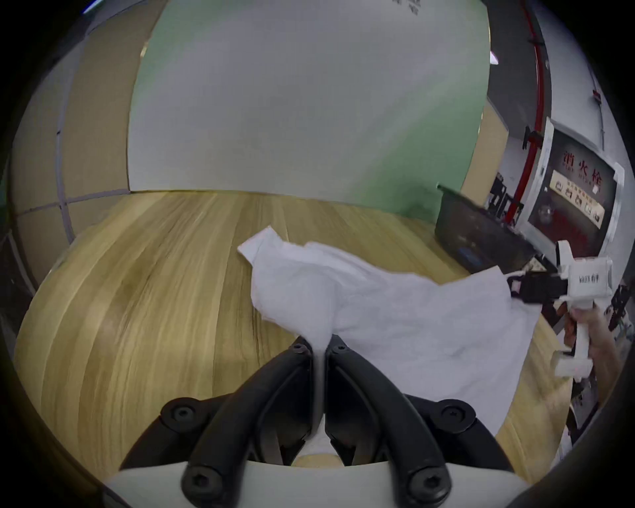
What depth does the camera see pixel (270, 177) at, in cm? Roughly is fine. 44 cm
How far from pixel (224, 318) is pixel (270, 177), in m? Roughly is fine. 0.38 m
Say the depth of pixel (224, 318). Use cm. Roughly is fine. 16 cm
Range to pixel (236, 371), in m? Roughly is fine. 0.13 m
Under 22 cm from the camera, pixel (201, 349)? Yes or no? Yes
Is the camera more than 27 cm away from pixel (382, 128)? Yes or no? Yes
